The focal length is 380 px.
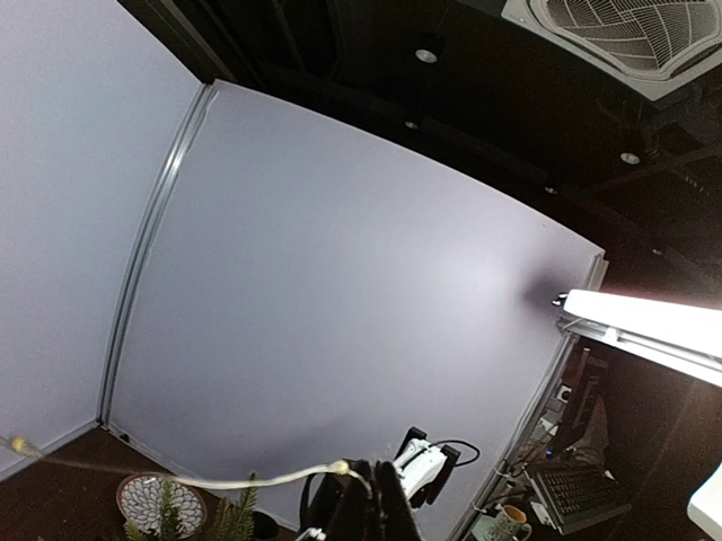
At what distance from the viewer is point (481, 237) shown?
0.811 meters

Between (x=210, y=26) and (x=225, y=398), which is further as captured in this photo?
(x=210, y=26)

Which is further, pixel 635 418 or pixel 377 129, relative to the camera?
pixel 377 129

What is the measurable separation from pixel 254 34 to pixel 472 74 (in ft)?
6.798

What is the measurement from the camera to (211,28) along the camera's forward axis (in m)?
2.532

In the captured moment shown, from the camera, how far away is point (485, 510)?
2.665 feet

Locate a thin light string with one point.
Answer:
[227,485]

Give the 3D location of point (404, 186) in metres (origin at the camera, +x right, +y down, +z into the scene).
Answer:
(0.073, -0.209, 0.812)

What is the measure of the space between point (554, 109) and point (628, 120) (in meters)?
0.574

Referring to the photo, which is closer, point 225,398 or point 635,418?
point 225,398

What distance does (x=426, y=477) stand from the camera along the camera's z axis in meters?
0.474

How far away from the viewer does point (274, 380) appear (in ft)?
2.749

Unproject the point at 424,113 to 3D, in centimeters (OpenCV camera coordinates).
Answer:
(52.8, -165.5, 345.2)

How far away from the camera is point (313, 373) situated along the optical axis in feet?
2.741

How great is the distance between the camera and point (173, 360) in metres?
0.845

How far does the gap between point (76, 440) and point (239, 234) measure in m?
0.679

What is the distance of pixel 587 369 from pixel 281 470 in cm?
74.0

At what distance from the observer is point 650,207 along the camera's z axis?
9.060 ft
